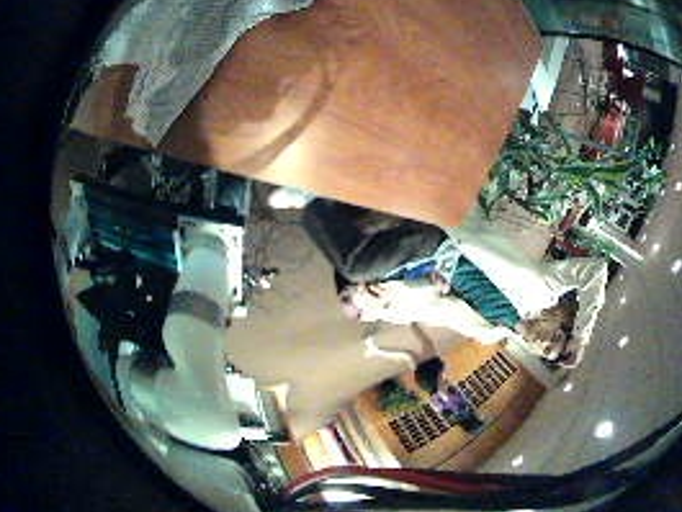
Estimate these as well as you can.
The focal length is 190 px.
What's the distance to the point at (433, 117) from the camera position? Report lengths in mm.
242 millimetres.

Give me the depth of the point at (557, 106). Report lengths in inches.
Somewhere near 35.7 inches.

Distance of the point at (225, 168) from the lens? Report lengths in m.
Approximately 0.238 metres.

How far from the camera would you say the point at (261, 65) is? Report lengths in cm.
Looks like 16.3 centimetres.

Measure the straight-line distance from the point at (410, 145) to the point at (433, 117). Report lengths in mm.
The distance is about 67 millimetres.

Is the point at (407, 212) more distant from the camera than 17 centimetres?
Yes.

